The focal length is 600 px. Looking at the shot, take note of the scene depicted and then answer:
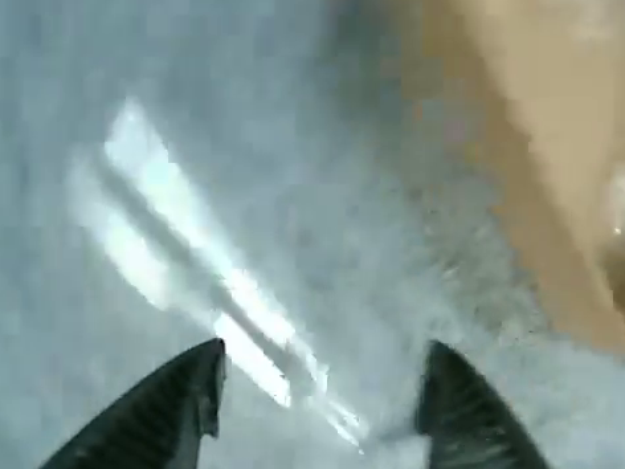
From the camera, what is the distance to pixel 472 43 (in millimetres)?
167

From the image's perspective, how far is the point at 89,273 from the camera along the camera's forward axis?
0.17 meters

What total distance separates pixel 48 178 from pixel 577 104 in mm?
179

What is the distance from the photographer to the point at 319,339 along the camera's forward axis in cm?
19.5

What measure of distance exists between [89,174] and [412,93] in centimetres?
10.6

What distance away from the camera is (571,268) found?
0.625 feet

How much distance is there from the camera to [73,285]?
0.569ft

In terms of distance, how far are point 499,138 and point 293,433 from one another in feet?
0.37

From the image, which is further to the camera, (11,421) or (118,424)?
(11,421)

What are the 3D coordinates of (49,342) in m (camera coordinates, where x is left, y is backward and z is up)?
(0.077, -0.172, -0.032)

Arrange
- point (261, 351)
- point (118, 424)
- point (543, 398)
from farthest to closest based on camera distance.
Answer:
point (543, 398), point (261, 351), point (118, 424)

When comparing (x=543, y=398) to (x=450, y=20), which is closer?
(x=450, y=20)

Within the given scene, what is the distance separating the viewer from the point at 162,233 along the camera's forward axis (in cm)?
18.0

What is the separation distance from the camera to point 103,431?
0.10 meters

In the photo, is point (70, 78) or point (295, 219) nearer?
point (70, 78)

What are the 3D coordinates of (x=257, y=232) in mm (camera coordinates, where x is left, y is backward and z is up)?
(17, -188, 1)

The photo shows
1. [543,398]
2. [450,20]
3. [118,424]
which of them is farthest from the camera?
[543,398]

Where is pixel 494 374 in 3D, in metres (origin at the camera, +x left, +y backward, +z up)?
(-0.064, -0.212, -0.049)

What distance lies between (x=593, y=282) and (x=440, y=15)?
0.303 feet

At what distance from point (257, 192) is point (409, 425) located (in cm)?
9.4

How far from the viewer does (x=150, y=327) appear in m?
0.18

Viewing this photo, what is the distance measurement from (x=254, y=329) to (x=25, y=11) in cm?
11.3

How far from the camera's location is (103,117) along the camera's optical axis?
174 millimetres
